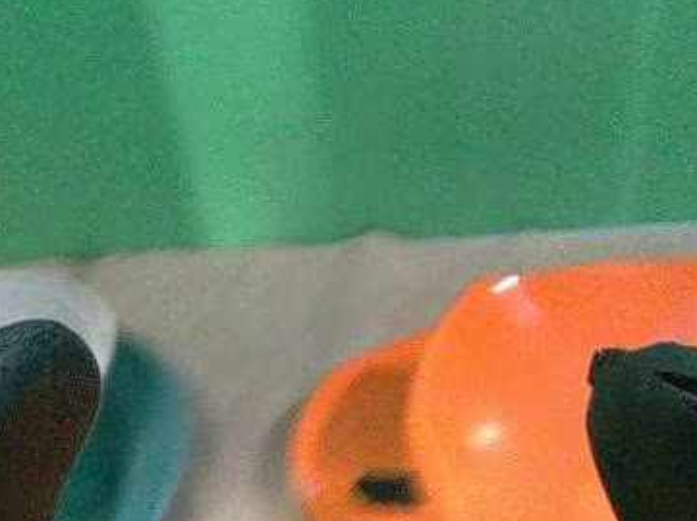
Input: When you look at this photo, can you tell me which of the two, pixel (354,340) or the orange plate near (362,456), is positioned farther away from the camera that took it?
Output: That would be pixel (354,340).
Input: How far is pixel (354,340) to the orange plate near (362,456)?
Output: Straight line: 10 cm.
Input: What's the distance to pixel (460,47) from the camera position?
Output: Roughly 41 cm from the viewpoint.
Input: Depth reading at pixel (431,43)?
Output: 41 cm or so.
